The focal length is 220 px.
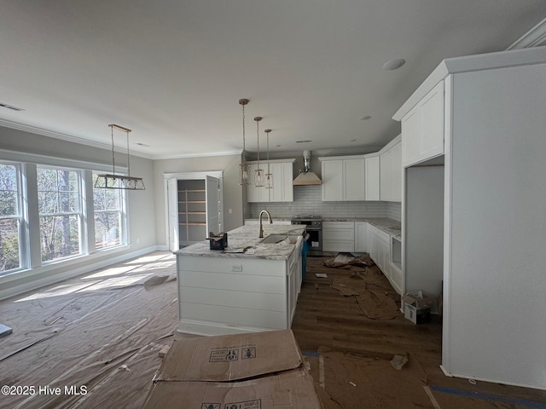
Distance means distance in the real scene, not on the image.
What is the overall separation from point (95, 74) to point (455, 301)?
3.76 m

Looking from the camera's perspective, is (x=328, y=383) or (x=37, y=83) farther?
(x=37, y=83)

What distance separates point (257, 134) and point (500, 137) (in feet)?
11.2

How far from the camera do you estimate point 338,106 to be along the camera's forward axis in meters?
3.01

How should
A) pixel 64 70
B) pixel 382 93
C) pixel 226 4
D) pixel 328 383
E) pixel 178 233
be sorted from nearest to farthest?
pixel 226 4 → pixel 328 383 → pixel 64 70 → pixel 382 93 → pixel 178 233

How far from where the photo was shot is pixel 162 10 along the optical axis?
4.70ft

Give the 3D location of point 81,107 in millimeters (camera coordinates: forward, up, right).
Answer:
(2873, 1262, -2496)

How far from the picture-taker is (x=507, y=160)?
161cm

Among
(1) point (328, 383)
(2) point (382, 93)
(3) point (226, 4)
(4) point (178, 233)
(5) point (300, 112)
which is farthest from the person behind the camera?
(4) point (178, 233)

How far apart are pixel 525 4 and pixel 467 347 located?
2.46 m

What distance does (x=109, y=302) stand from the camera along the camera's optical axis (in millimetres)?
3104

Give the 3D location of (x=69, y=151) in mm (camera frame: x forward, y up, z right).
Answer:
(4184, 1012, -3861)

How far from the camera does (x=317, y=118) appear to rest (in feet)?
11.3

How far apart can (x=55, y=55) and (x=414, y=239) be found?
393 centimetres

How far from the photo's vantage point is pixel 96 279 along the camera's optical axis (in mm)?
4020

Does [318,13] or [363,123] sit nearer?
[318,13]

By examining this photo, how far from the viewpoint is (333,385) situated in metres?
1.71

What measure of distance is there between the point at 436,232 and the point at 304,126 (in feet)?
8.28

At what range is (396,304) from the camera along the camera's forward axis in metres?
2.92

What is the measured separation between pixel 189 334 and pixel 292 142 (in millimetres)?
4071

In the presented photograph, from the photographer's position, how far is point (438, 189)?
2.54 meters

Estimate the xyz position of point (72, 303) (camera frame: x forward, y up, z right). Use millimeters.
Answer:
(3094, -1395, -2808)

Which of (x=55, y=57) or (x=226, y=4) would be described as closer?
(x=226, y=4)
